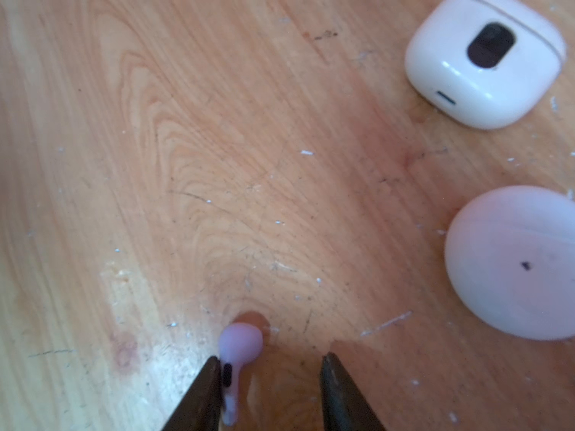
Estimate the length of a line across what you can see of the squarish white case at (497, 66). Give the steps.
Physical size: about 5.1 cm
Opposite edges: (427, 18), (541, 97)
Size in the image = sqrt((541 - 427)^2 + (97 - 18)^2) = 139 px
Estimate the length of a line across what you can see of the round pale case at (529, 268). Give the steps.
Physical size: about 4.9 cm
Opposite edges: (507, 332), (556, 192)
Size in the image = sqrt((556 - 507)^2 + (332 - 192)^2) = 148 px
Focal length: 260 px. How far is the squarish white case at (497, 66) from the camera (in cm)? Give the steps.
Distance from the camera = focal length * physical size / size in the image = 260 * 5.1 / 139 = 9.5 cm
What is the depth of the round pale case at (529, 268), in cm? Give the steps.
Distance from the camera = focal length * physical size / size in the image = 260 * 4.9 / 148 = 8.6 cm
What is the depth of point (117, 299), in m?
0.109
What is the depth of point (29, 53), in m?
0.138
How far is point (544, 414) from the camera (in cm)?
9.2
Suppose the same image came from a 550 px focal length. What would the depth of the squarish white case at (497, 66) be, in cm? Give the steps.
Distance from the camera = focal length * physical size / size in the image = 550 * 5.1 / 139 = 20.2 cm
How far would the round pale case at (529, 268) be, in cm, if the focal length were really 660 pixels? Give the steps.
Distance from the camera = focal length * physical size / size in the image = 660 * 4.9 / 148 = 21.9 cm
